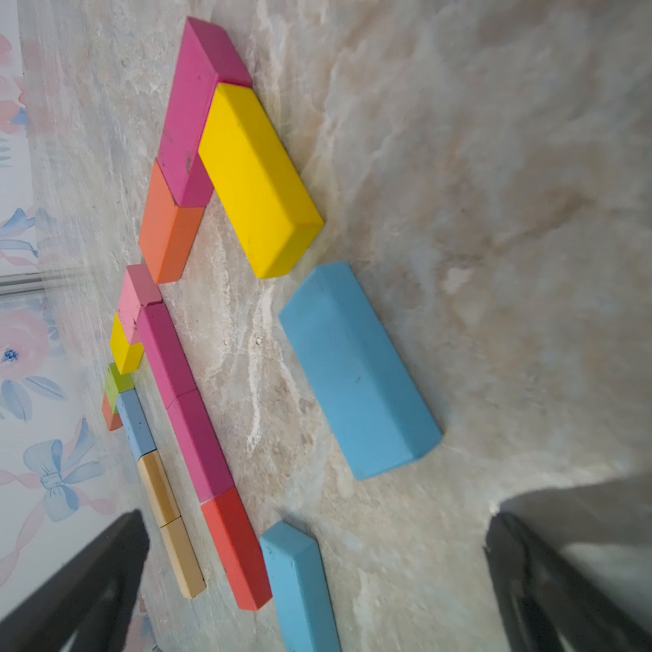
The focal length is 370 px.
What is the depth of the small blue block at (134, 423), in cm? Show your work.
Actual size ≈ 5.9 cm
Edge pixels: (124, 392), (145, 454)
Apparent size = √((145 − 124)² + (454 − 392)²) = 65 px
Distance from the camera = focal length × actual size ÷ apparent size = 370 × 5.9 ÷ 65 = 33.6 cm
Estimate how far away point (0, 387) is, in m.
0.699
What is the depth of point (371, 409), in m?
0.104
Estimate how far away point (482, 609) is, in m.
0.106
